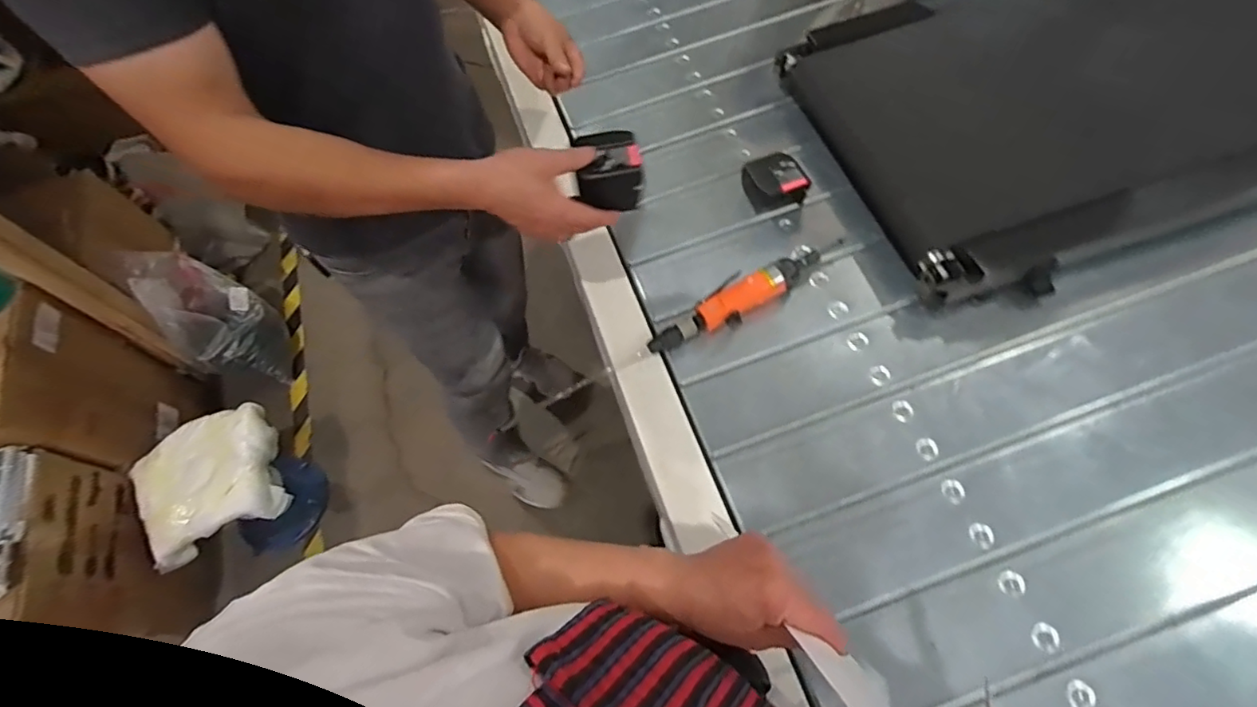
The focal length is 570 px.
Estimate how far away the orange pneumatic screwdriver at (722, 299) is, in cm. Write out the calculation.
Edges: (648, 354), (819, 249)
Physical span across the line of sight ≈ 25.4 cm
Span in the image = sqrt((819 - 648)^2 + (354 - 249)^2) = 201 px
Depth = focal length * physical span / span in the image = 570 * 25.4 / 201 = 72.0 cm
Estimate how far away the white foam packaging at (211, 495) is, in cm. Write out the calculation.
Edges: (139, 517), (278, 445)
Physical span across the line of sight ≈ 32.2 cm
Span in the image = sqrt((278 - 139)^2 + (517 - 445)^2) = 157 px
Depth = focal length * physical span / span in the image = 570 * 32.2 / 157 = 116.9 cm
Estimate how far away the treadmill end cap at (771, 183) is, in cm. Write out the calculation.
Edges: (744, 194), (808, 175)
Physical span across the line of sight ≈ 9.2 cm
Span in the image = sqrt((808 - 744)^2 + (194 - 175)^2) = 67 px
Depth = focal length * physical span / span in the image = 570 * 9.2 / 67 = 78.3 cm
